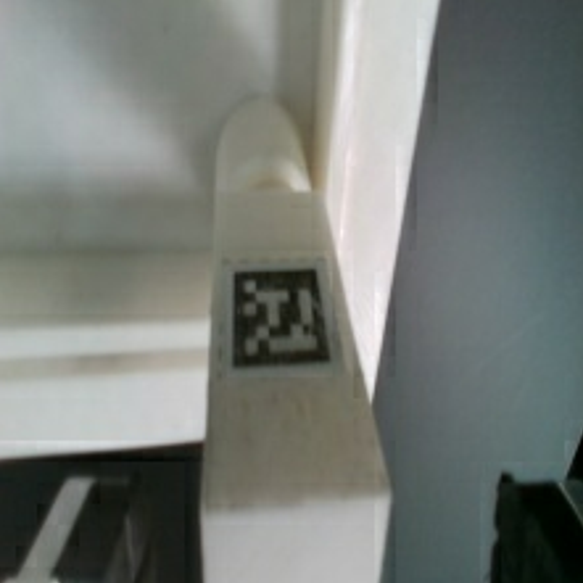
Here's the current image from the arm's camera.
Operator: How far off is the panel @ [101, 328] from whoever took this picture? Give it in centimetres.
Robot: 14.3
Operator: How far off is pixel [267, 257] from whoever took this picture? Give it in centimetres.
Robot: 10.5
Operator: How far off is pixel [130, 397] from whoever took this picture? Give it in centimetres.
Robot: 15.2
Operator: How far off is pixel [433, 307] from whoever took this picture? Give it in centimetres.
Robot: 19.6
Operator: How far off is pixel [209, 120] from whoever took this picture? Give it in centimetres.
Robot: 14.9
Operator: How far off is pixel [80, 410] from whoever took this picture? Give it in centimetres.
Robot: 15.0
